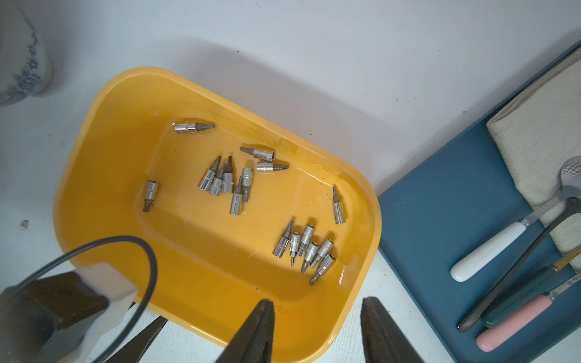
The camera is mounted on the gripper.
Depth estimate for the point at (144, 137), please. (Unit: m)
about 0.207 m
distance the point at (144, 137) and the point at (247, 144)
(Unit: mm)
about 104 mm
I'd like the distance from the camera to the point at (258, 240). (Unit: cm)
about 22.2 cm
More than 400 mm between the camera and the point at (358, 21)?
nope
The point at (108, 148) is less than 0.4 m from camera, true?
yep
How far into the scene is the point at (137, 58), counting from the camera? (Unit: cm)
about 22.2 cm
